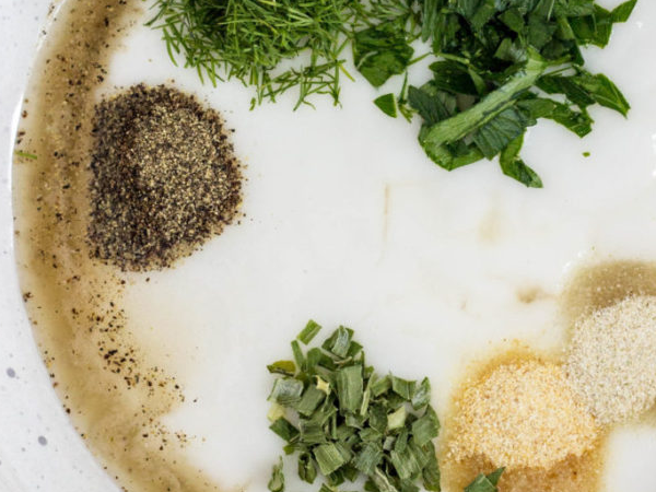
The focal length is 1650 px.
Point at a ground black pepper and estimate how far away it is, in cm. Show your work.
Pixel: (157, 178)
Opposite edges: (144, 268), (172, 88)
Span in the image = √((172 − 144)² + (268 − 88)²) = 182 px
True span ≈ 3.0 cm
Distance = focal length × true span / span in the image = 1650 × 3.0 / 182 = 27.2 cm
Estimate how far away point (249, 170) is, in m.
0.269
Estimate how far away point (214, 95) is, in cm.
27.1
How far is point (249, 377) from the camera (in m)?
0.270
